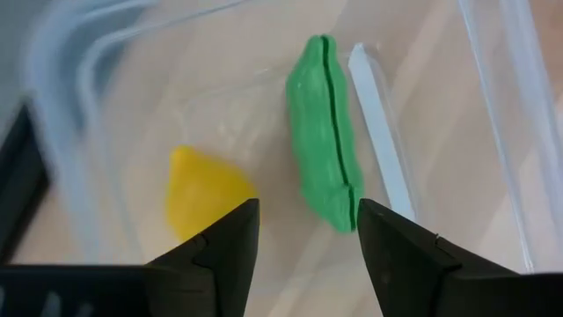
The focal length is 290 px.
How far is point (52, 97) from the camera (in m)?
0.155
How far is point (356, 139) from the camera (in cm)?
16.6
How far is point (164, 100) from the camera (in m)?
0.160
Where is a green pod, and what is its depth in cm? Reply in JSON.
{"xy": [315, 84], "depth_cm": 13.2}
